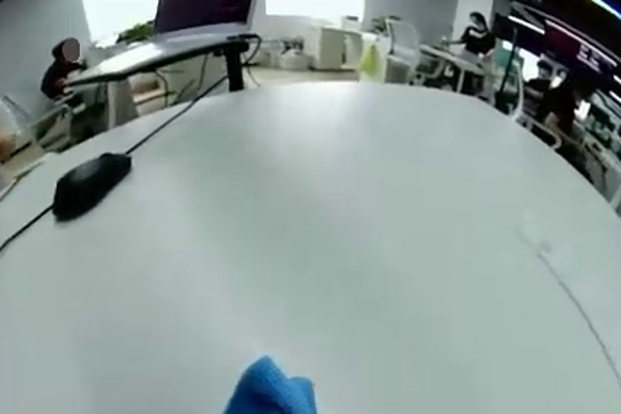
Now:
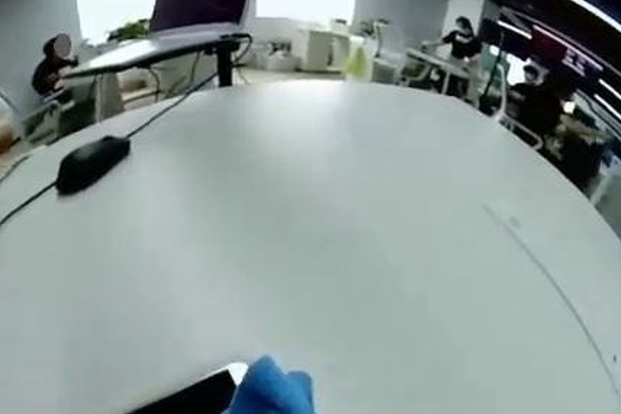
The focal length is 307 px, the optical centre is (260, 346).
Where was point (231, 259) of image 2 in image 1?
[238, 300]
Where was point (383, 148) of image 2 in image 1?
[404, 158]
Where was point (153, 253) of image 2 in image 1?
[153, 291]
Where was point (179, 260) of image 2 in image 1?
[181, 301]
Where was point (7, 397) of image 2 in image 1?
out of view
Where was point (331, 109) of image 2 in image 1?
[346, 113]
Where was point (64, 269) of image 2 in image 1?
[62, 306]
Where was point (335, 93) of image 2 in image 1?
[349, 95]
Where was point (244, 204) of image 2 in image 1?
[253, 230]
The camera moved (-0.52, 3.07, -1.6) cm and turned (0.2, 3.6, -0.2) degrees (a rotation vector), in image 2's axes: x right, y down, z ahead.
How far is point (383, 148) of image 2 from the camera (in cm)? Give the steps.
Match in image 1: (404, 158)
Lens distortion: too large to triangulate
Depth ≈ 28.6 cm
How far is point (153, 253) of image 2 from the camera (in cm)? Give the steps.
Match in image 1: (153, 291)
Lens distortion: too large to triangulate
Depth ≈ 20.1 cm
